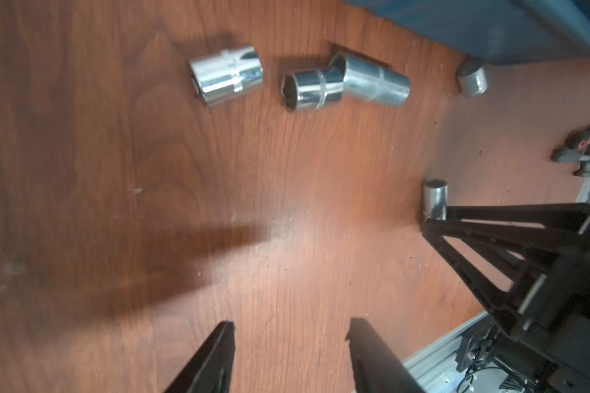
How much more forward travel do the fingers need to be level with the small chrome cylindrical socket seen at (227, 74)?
2.9 cm
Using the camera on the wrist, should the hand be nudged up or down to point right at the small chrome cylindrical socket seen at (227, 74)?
up
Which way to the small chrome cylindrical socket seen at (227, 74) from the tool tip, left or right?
left
